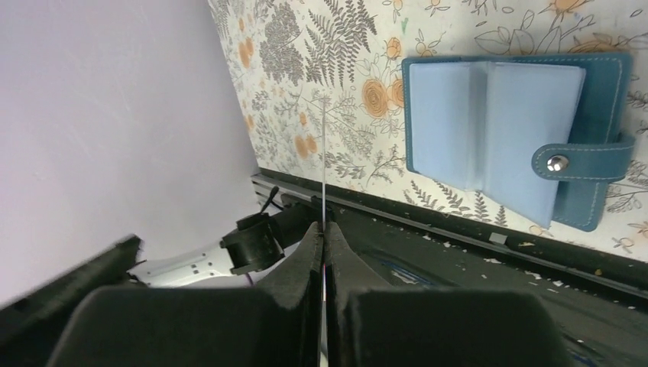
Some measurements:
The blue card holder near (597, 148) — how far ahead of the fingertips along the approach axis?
~39 millimetres.
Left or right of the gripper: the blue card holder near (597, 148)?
Right.
